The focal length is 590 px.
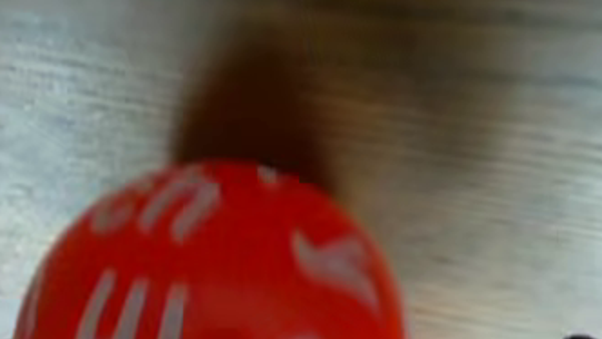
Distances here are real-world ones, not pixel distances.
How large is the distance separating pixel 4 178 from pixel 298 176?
6.5 centimetres

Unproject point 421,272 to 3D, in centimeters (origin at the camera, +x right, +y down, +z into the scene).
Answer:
(2.6, 2.2, 12.5)

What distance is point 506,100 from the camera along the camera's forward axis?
9.6 cm

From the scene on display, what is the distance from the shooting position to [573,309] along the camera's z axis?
0.411ft

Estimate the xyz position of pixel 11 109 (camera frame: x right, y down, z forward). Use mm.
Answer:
(-56, -12, 114)

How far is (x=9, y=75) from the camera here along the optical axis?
0.11m

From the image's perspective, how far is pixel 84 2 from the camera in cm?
9.7

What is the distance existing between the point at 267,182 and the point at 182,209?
14 mm

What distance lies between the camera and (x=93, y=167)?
120 mm

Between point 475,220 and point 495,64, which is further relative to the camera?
point 475,220

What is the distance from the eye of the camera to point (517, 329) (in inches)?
5.22

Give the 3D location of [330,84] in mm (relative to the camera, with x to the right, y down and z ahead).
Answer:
(5, -14, 99)

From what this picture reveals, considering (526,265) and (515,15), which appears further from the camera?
(526,265)

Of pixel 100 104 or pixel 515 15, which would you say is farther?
pixel 100 104

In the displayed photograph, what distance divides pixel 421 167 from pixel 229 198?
0.04m

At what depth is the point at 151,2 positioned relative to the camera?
95 mm

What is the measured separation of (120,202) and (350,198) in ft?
0.15

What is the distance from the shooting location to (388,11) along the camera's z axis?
0.294ft

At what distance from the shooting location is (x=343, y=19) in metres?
0.09

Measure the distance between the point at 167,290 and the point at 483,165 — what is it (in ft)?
0.20

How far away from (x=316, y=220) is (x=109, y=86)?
47 millimetres
